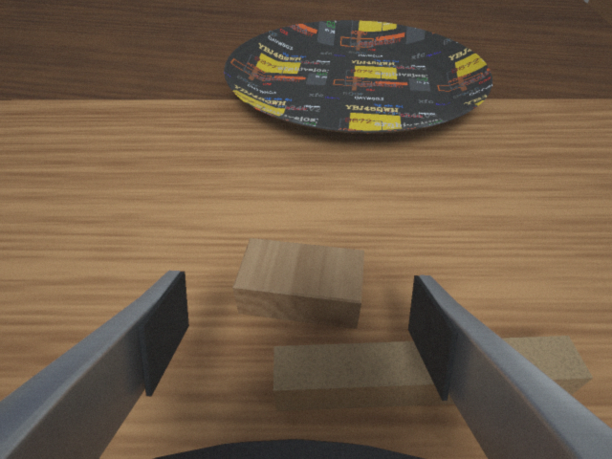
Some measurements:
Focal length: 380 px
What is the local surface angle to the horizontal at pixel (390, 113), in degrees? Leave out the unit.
0
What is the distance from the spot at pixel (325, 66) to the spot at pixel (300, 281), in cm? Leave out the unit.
24.9
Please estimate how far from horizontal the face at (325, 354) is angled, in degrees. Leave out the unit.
0
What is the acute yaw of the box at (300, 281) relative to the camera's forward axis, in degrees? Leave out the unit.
81
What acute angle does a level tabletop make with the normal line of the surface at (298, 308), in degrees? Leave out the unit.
0
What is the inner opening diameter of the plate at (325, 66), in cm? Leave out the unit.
20.7
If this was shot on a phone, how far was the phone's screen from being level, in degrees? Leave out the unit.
45
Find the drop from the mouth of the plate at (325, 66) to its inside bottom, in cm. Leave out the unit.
1.5
